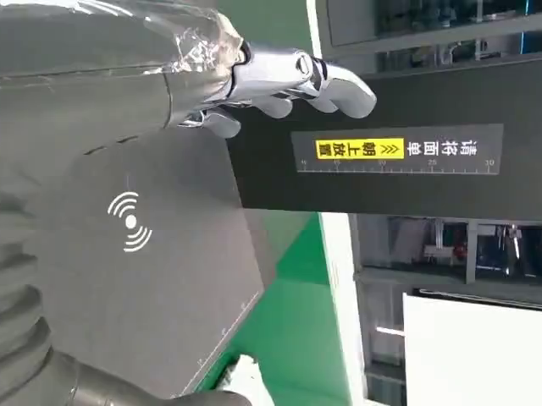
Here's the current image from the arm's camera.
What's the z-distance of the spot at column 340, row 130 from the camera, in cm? About 37.8 cm from the camera.
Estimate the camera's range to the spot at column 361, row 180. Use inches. I'd say 15.5 in.
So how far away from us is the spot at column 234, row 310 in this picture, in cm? I'd estimate 48.5 cm.
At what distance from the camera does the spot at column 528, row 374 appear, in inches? The depth is 96.6 in.
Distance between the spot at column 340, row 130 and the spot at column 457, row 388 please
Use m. Close to 3.144 m.
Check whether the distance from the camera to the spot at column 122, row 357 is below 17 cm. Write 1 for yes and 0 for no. 0
